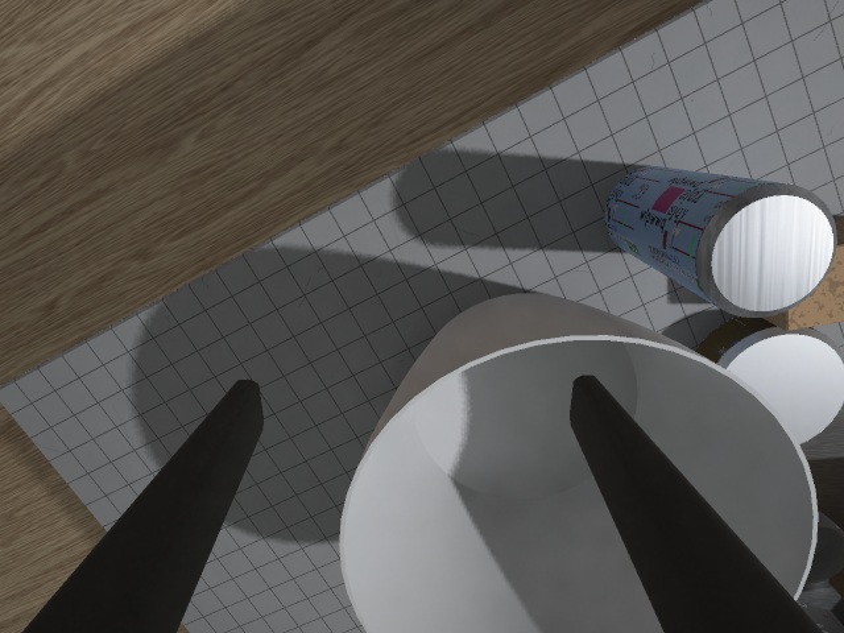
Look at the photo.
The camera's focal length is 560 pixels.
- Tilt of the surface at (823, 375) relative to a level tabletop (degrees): 0
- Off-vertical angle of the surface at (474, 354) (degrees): 4
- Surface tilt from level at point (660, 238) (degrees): 90
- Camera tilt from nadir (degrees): 18
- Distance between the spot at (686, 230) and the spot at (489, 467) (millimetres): 222
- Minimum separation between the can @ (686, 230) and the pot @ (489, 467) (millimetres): 20
